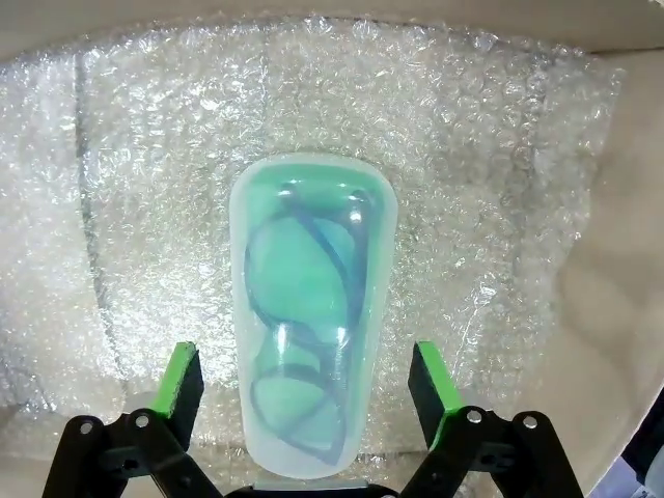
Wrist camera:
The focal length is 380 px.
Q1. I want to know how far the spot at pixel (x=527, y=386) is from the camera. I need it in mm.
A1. Maybe 149 millimetres.

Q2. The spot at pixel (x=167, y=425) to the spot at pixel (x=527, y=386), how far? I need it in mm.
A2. Straight line: 149 millimetres.

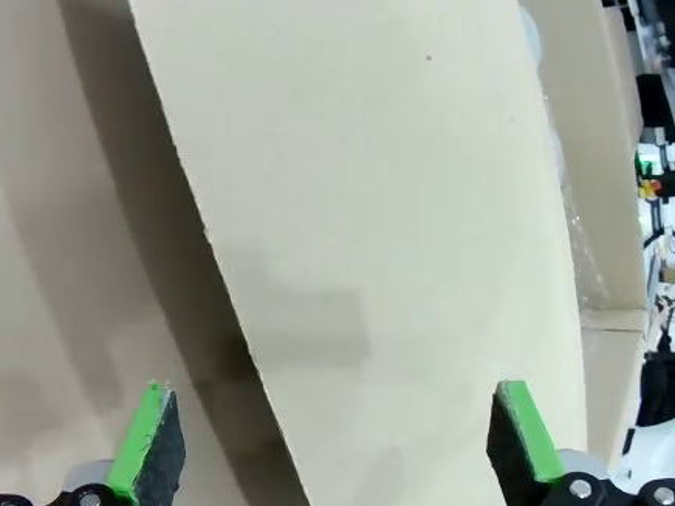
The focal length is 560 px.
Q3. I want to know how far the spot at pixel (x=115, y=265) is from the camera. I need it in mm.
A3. Maybe 160 millimetres.

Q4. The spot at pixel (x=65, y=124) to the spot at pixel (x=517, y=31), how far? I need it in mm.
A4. Straight line: 150 millimetres.

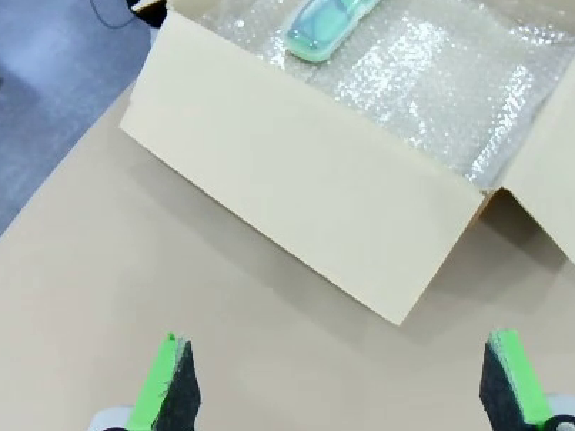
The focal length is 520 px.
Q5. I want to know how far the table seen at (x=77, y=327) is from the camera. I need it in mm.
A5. Maybe 479 millimetres.

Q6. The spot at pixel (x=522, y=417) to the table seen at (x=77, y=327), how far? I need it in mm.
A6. Straight line: 466 millimetres.

